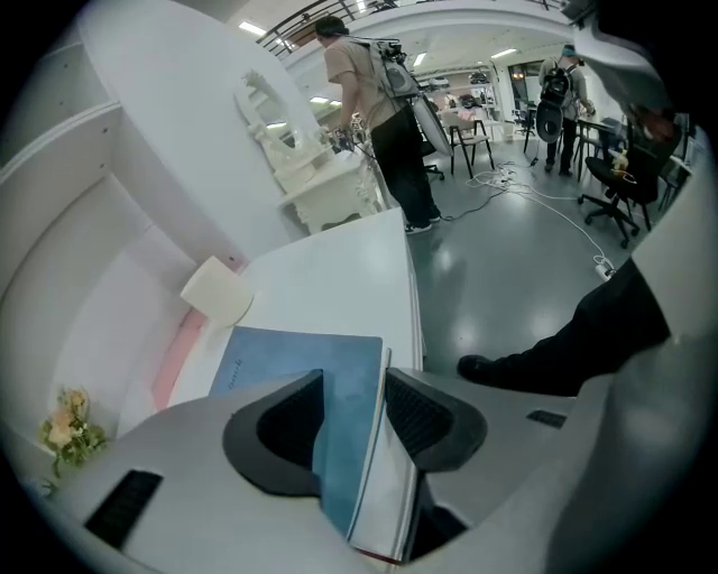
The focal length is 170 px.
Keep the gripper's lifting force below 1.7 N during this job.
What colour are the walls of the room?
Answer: The walls are white.
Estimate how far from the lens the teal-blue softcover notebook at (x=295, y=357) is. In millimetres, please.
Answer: Approximately 132 millimeters
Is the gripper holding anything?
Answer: The jaws are open over the notebook, and they don't appear to be gripping anything.
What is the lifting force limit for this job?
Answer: 1.7 N
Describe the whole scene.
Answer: A gripper with two dark jaws is over a white surface with a notebook and a pale cylindrical object on it. Behind it is a large room with a white vanity and mirror, office chairs, and cables across a grey floor. Two people wearing gear on their backs are standing in the room.
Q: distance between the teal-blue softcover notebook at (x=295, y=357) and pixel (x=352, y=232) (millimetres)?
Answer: Approximately 191 millimeters
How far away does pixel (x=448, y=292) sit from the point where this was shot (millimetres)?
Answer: Approximately 897 millimeters
